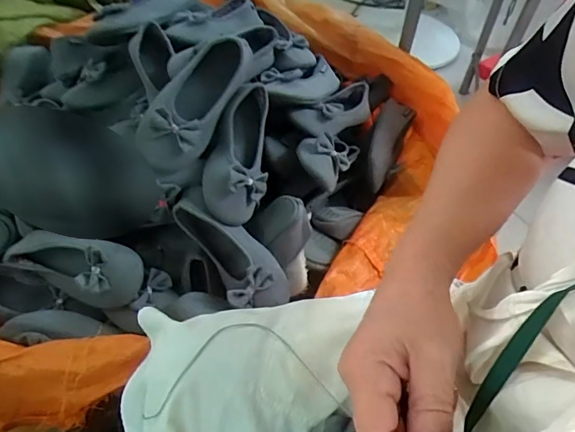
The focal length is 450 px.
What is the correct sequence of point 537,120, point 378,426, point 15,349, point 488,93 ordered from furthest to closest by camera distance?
point 15,349, point 488,93, point 537,120, point 378,426

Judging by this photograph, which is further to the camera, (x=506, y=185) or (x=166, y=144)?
(x=166, y=144)

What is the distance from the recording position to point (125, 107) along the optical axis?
815 millimetres

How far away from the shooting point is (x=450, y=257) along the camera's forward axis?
0.29m

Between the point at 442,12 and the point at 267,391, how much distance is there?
1717 millimetres

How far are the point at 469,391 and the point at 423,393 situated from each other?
0.05 meters

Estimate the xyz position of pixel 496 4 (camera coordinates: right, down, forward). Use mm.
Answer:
(541, -547, 1163)

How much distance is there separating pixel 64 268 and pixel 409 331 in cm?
65.7

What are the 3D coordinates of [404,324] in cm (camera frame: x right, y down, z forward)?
(6.7, 6.3, 25.9)

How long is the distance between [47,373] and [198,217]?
0.28m

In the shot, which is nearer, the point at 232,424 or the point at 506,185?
the point at 506,185

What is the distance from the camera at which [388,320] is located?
10.35 inches

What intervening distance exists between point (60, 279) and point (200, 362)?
47.1 cm

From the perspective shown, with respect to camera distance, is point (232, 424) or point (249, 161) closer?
point (232, 424)

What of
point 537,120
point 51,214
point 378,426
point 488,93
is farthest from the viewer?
point 51,214

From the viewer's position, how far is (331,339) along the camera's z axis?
387mm

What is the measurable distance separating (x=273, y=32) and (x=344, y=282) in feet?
1.64

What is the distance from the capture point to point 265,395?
14.41 inches

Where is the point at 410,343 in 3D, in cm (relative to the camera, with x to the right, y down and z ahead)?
(7.0, 7.2, 25.4)

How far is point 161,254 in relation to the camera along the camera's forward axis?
806mm

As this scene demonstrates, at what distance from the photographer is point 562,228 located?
217 mm

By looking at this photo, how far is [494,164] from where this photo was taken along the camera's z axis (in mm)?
325

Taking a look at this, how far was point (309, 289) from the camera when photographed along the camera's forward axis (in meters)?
0.75
